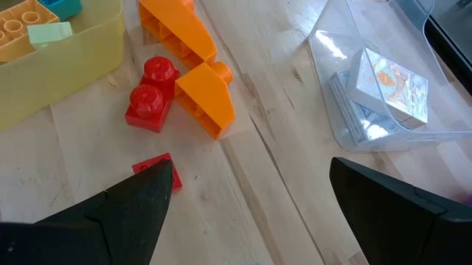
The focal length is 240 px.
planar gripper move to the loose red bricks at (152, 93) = 8 centimeters to the left / 1 centimeter up.
